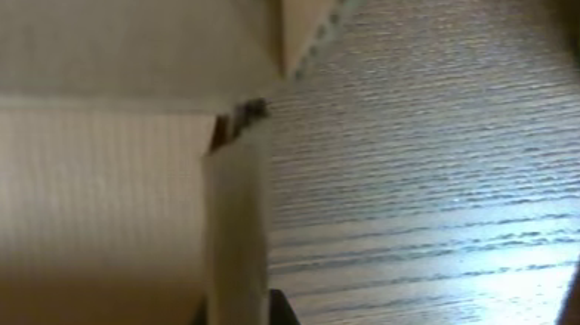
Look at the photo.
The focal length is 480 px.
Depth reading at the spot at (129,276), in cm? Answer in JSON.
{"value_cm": 16.8}
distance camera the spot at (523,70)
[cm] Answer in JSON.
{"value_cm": 17.4}
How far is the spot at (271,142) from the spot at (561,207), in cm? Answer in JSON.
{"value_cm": 11.3}
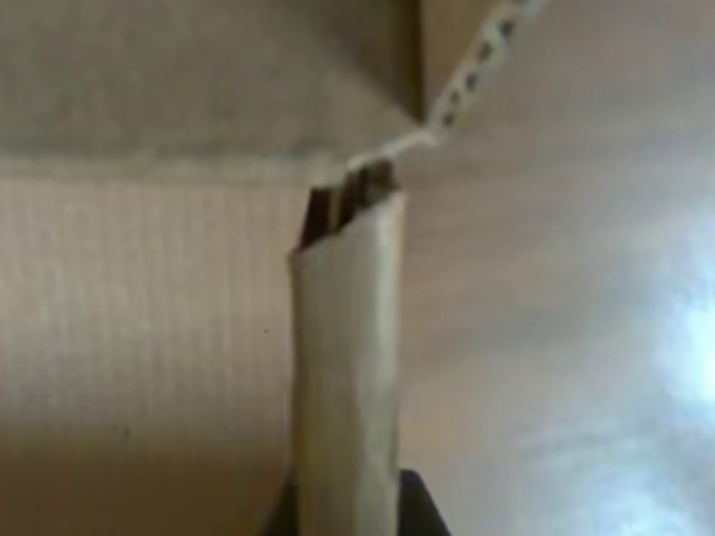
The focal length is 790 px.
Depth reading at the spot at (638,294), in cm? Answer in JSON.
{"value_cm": 34.4}
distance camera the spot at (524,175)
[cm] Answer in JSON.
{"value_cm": 32.4}
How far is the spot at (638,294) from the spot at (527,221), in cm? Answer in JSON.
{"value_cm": 6.2}
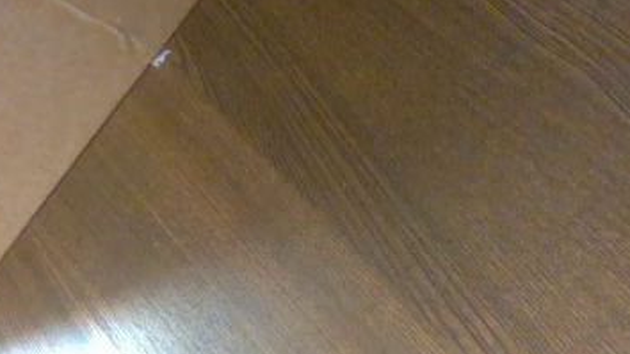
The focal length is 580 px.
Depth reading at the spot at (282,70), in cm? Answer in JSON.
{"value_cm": 43.9}
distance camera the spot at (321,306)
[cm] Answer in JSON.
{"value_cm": 40.4}
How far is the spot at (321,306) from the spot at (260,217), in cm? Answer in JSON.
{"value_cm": 8.0}
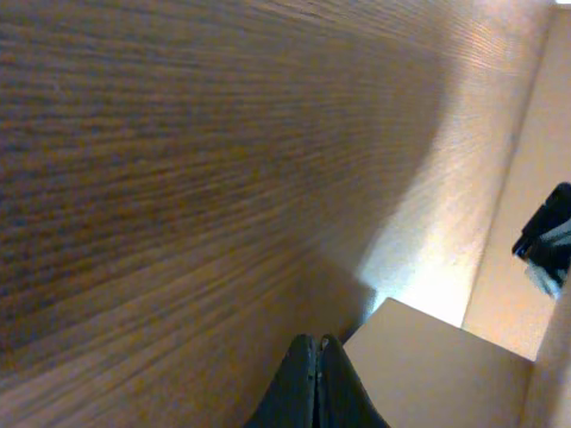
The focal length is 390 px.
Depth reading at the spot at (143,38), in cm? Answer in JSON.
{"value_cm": 8.7}
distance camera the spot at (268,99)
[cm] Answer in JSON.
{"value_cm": 12.4}
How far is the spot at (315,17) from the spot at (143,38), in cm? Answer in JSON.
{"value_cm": 6.7}
